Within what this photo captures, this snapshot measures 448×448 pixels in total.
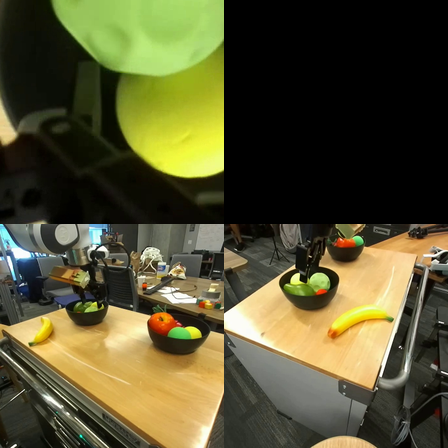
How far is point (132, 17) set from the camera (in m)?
0.133

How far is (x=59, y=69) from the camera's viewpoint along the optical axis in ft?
0.606

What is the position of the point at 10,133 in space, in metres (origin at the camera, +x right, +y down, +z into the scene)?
(-0.052, 0.011, 0.257)

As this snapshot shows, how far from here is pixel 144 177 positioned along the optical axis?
9.3cm

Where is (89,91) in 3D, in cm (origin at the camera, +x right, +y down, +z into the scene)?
(-0.6, -0.6, 14.0)

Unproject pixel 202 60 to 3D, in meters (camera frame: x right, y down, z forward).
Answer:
(0.031, -0.018, 0.165)

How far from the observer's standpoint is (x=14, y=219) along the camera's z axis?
0.120m

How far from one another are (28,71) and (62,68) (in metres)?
0.023

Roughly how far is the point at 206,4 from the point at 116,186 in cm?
6.7

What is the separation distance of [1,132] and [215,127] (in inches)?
5.14

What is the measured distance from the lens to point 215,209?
0.085 metres

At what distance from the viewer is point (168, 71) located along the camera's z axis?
5.81 inches

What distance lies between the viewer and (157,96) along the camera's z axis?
0.166 meters

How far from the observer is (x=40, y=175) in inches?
4.57

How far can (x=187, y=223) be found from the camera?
7.8cm
